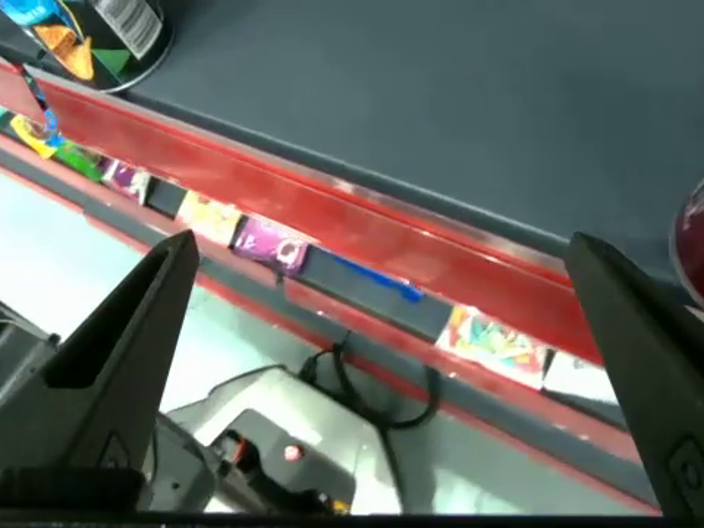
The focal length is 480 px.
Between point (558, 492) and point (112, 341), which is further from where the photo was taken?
point (558, 492)

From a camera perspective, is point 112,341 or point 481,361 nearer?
point 112,341

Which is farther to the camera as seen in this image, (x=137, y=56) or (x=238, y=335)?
(x=238, y=335)

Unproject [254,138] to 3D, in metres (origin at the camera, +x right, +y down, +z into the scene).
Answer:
(-0.048, -0.062, 0.239)

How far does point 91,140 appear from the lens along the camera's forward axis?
0.304 meters

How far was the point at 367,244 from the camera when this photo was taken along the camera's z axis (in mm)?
227

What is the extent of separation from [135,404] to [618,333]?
0.316ft

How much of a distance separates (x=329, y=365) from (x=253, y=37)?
2.893 feet

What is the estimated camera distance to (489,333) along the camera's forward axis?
58.2 centimetres

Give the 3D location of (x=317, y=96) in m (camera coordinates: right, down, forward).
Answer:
(-0.017, -0.083, 0.239)

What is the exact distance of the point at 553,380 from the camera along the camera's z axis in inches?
21.77

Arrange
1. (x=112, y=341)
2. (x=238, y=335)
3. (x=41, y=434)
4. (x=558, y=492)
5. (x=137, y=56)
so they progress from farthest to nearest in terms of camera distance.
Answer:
(x=238, y=335), (x=558, y=492), (x=137, y=56), (x=112, y=341), (x=41, y=434)

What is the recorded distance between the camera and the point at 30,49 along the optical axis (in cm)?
30.8

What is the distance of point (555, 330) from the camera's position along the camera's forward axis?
19.7 centimetres

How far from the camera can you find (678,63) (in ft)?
0.668

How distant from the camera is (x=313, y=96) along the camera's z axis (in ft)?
0.786

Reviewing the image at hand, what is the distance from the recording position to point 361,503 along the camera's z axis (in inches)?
33.40

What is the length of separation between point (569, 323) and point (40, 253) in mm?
1603

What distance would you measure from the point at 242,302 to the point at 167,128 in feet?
3.140

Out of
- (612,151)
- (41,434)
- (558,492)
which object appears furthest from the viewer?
(558,492)

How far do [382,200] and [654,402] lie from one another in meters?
0.137

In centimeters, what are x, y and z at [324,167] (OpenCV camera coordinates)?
(-1.3, -4.5, 22.6)

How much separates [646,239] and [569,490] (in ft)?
3.051
